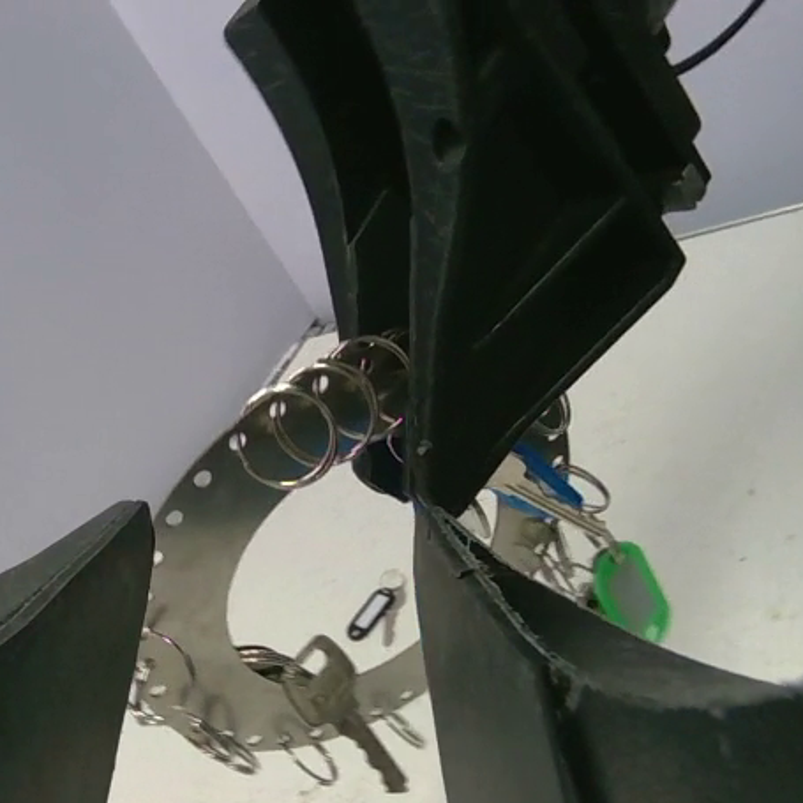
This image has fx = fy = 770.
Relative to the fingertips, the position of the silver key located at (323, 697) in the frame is lower.
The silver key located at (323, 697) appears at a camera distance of 0.212 metres.
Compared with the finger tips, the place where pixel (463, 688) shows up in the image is lower.
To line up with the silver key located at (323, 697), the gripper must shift right.
